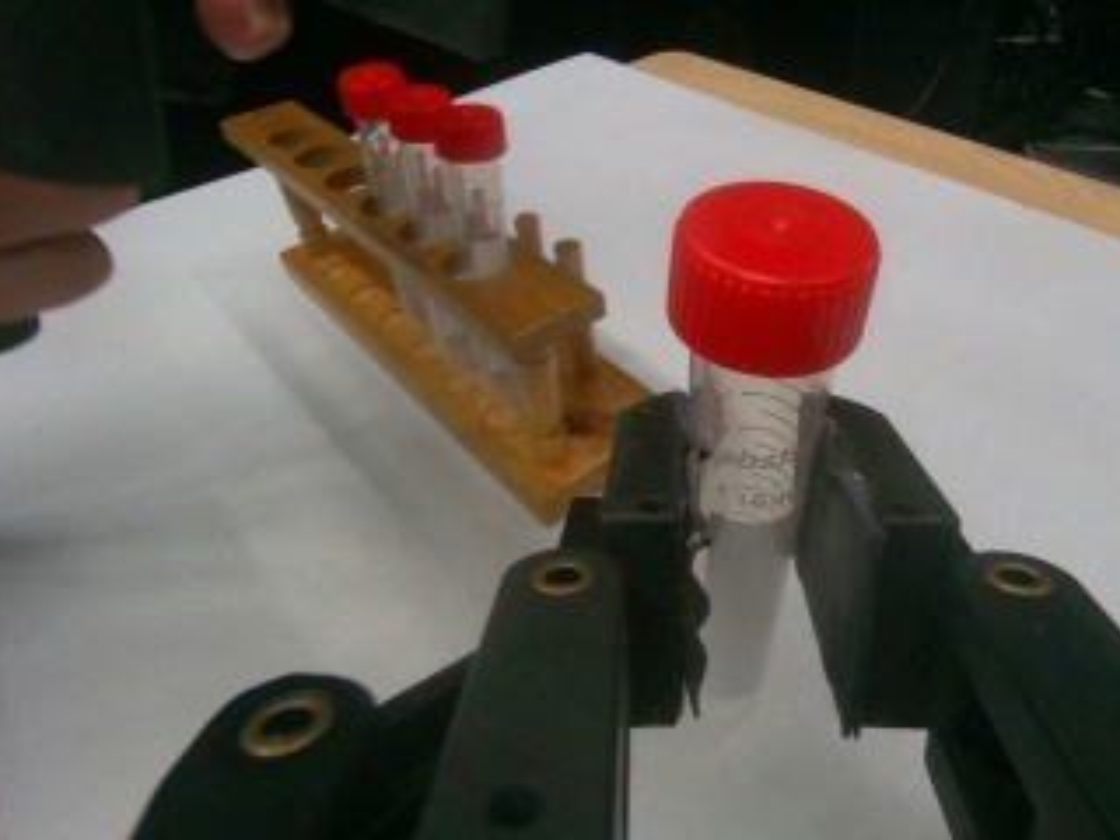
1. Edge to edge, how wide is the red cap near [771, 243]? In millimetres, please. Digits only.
17
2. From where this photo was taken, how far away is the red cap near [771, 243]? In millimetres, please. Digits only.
62
